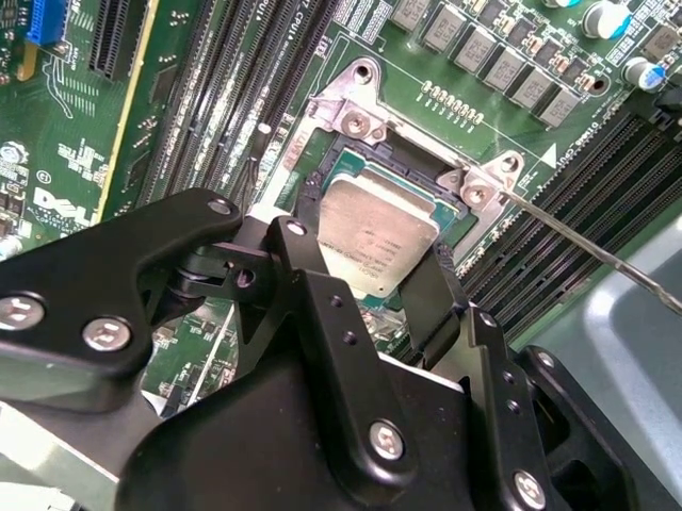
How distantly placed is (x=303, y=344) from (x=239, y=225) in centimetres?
4.2

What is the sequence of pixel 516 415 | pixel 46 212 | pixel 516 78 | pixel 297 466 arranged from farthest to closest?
1. pixel 46 212
2. pixel 516 78
3. pixel 516 415
4. pixel 297 466

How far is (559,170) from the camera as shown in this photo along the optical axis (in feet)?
0.46

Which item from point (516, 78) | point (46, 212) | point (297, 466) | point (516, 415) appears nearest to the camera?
point (297, 466)

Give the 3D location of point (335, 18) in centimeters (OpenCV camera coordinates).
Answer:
(-0.1, -6.5, 11.7)

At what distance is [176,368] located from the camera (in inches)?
8.13

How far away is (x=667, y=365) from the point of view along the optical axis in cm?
13.3

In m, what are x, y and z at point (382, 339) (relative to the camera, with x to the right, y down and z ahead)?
(0.018, 0.038, 0.184)

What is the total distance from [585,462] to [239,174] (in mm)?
126

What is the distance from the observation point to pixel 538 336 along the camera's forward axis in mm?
177

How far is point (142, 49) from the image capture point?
0.308 feet

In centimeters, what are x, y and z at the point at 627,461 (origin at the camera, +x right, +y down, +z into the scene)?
(6.1, 4.4, 8.8)

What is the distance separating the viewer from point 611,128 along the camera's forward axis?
0.13 m

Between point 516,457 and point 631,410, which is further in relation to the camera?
point 631,410

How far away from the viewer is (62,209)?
0.519ft

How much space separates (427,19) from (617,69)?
5.8 centimetres

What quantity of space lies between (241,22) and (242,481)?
115 millimetres

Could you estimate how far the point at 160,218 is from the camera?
3.68 inches

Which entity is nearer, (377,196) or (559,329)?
(377,196)

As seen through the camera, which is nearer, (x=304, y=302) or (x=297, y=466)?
(x=297, y=466)

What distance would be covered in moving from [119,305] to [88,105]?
0.10 meters

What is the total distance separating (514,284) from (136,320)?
0.14m

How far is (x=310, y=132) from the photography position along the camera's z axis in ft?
0.44
